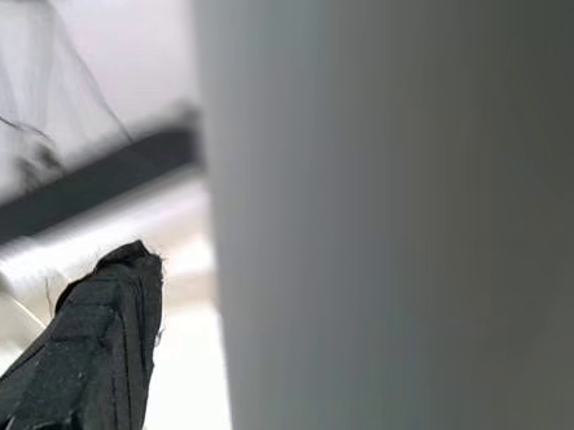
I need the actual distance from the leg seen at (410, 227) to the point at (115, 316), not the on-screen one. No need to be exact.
It's about 5 cm.
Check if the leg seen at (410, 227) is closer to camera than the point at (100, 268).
Yep.
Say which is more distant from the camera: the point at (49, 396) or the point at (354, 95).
The point at (49, 396) is farther.
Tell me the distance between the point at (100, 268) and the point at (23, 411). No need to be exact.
That's roughly 4 cm.
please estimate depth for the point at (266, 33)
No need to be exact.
Around 6 cm.
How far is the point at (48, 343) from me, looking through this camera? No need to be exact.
Estimated at 7 cm.
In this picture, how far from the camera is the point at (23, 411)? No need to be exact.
Estimated at 6 cm.
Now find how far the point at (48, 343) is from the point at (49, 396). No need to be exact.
~1 cm
